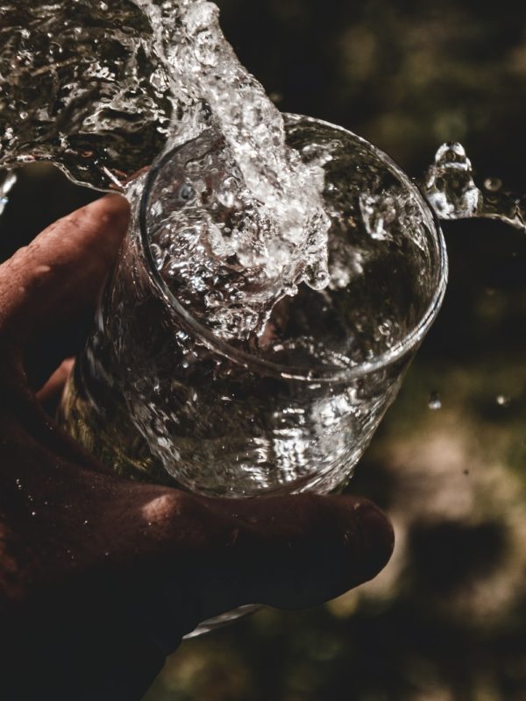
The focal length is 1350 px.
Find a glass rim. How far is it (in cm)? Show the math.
Location: (299, 371)
Edges: (149, 271), (441, 302)
Size in the image = √((441 − 149)² + (302 − 271)²) = 294 px
Physical size ≈ 6.8 cm
Distance from the camera = focal length × physical size ÷ size in the image = 1350 × 6.8 ÷ 294 = 31.2 cm
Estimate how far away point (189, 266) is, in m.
0.369
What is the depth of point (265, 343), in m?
0.384
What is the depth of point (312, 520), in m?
0.331
